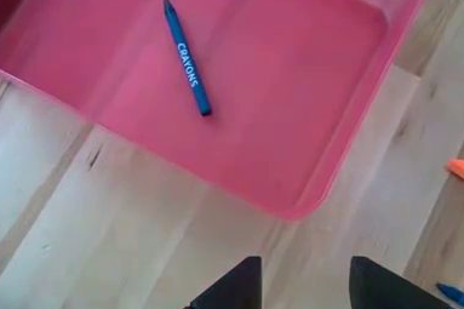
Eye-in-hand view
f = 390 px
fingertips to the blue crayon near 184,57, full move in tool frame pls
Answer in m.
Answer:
0.072 to the left, 0.061 up, 0.183 forward
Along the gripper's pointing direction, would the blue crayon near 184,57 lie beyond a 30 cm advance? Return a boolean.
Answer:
False
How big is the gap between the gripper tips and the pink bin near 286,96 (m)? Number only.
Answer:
0.183
